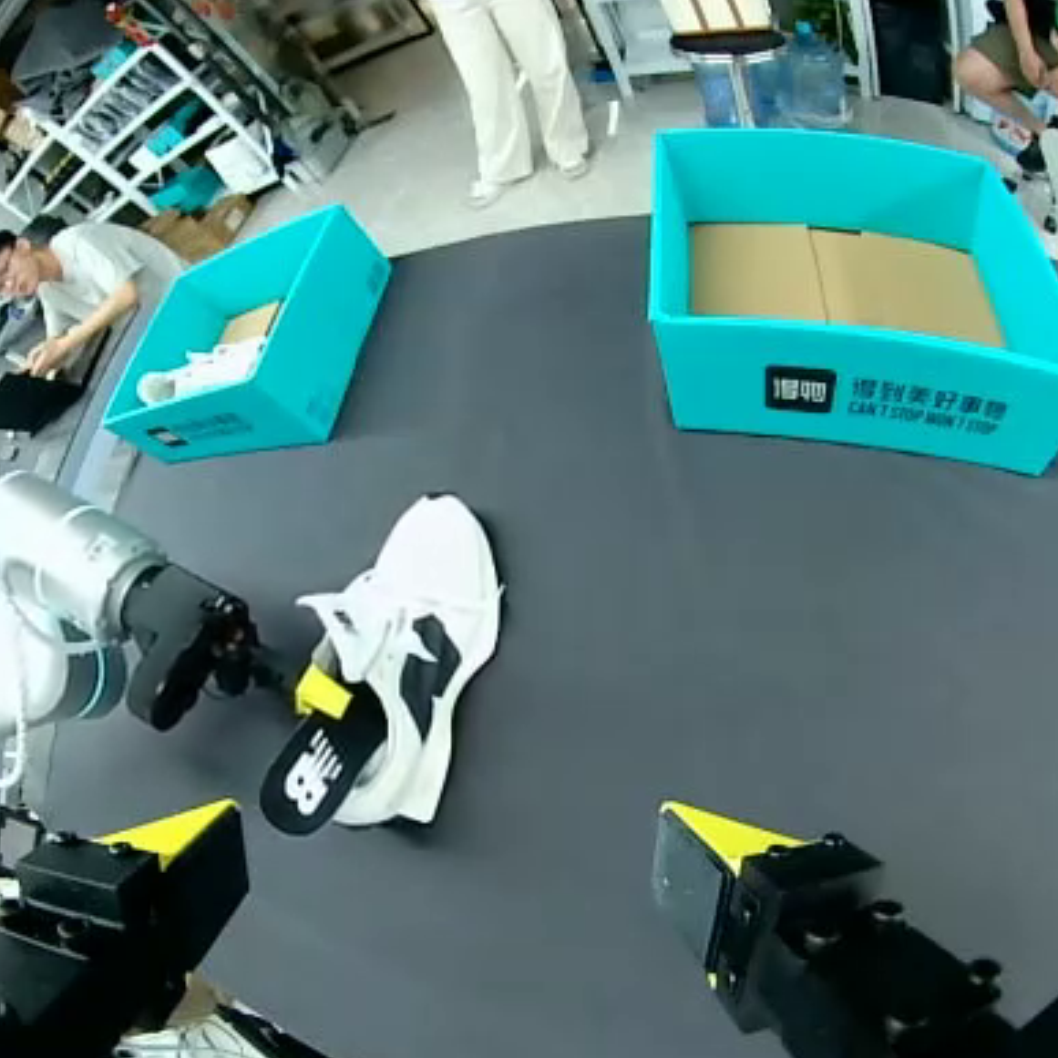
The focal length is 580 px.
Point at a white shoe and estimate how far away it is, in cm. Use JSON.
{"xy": [414, 627], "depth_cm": 44.1}
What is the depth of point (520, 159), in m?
1.757
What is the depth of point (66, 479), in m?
1.088
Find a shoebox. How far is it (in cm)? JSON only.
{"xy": [315, 266], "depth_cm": 58.6}
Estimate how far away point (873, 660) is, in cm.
34.5
